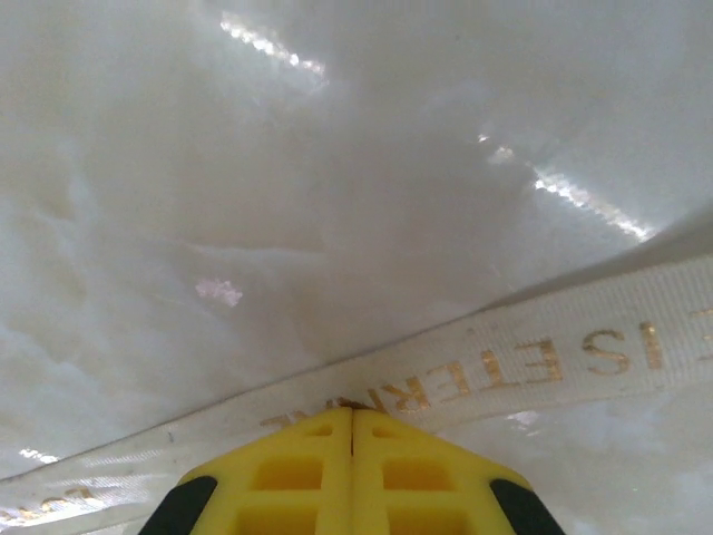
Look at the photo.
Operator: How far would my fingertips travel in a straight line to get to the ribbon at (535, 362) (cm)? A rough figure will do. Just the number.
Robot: 4
